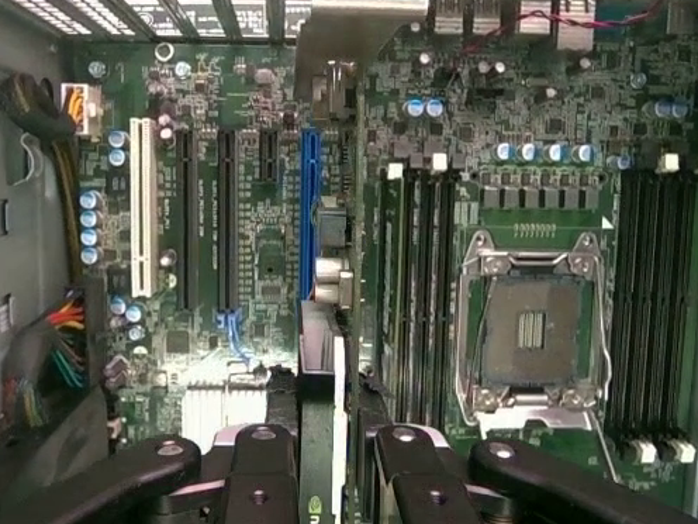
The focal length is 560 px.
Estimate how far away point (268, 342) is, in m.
0.284
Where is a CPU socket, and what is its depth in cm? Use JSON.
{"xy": [531, 342], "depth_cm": 28.7}
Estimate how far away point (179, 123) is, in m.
0.274
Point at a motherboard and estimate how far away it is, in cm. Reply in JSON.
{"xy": [493, 211], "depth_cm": 28.2}
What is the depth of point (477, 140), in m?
0.278
